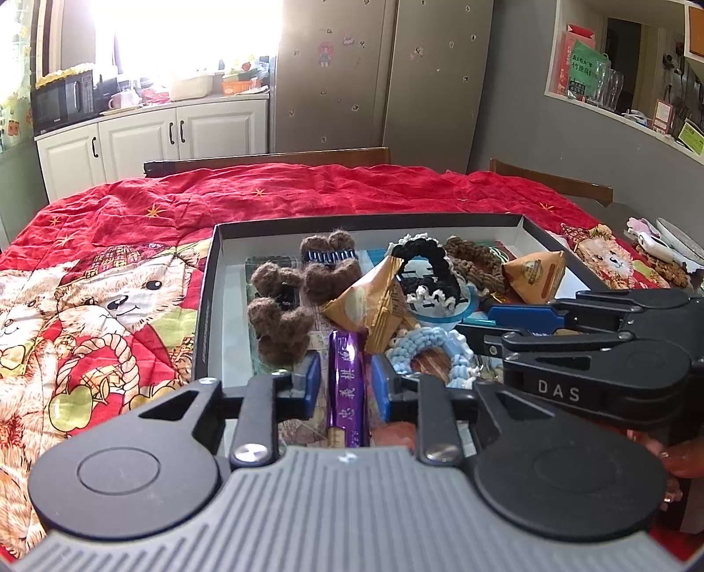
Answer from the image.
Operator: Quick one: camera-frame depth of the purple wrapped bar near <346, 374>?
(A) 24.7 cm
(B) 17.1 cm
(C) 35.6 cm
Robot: (B)
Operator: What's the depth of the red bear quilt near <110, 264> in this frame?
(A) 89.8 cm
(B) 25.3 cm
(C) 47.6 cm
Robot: (B)
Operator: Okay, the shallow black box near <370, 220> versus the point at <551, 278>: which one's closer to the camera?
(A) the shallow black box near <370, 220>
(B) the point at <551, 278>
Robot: (B)
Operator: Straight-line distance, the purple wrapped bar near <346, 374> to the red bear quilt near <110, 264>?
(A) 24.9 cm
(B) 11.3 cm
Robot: (A)
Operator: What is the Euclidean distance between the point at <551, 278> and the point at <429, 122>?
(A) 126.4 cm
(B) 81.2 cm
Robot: (A)
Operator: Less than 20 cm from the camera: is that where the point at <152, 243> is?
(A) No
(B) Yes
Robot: (A)
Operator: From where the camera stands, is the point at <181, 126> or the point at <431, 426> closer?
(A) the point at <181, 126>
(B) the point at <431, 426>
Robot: (B)
